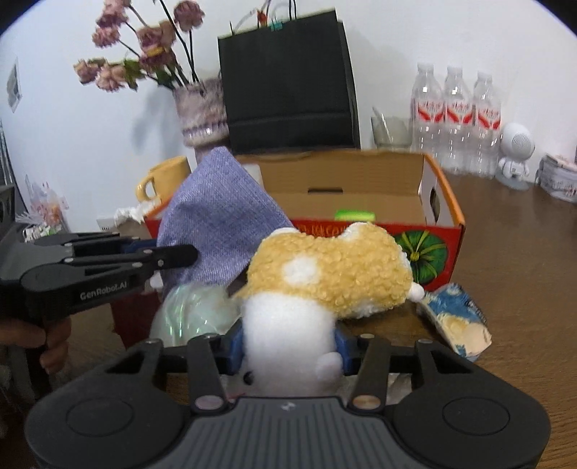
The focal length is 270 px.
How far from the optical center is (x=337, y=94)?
0.399 metres

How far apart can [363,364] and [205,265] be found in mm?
179

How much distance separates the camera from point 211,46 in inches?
19.55

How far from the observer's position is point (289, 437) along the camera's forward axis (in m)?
0.045

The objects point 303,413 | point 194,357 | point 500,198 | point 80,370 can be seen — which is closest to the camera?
point 303,413

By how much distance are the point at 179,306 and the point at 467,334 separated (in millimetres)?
209

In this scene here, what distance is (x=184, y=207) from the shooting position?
202mm

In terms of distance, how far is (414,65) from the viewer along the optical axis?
1.308ft

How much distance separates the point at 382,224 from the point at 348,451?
0.179m

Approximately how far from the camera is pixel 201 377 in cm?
6.7

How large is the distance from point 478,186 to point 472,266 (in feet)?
0.904

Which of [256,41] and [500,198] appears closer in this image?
[500,198]

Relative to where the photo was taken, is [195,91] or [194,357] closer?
[194,357]

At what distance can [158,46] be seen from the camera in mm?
343

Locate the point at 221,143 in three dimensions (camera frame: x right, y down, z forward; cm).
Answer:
(-15.6, -26.8, 56.1)

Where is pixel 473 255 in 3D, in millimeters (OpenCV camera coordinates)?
(211, -6, 257)

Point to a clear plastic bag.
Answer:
(191,314)

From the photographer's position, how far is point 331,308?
5.09 inches
